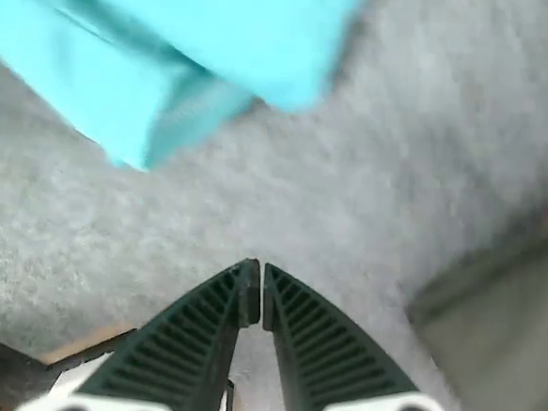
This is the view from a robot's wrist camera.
From where this photo was taken, how far away is the point at x=304, y=314?
Answer:
roughly 10.9 cm
distance from camera to the point at x=347, y=118?
Answer:
roughly 20.1 cm
How far is the point at x=347, y=118 to the point at x=221, y=240?
Answer:
roughly 9.0 cm
Identify the one closer to the camera: the point at x=268, y=247 or the point at x=209, y=334.
Answer:
the point at x=209, y=334
distance from the point at x=268, y=247 to the point at x=209, y=334?
Answer:
roughly 12.5 cm
does the camera sit more than 32 cm from the point at x=221, y=240
Return a boolean.
Answer:
false
How far back from the lens is the point at x=240, y=202?
Answer:
roughly 21.6 cm
How distant is the point at x=304, y=314 from the point at x=240, y=202?
Answer:
roughly 11.4 cm
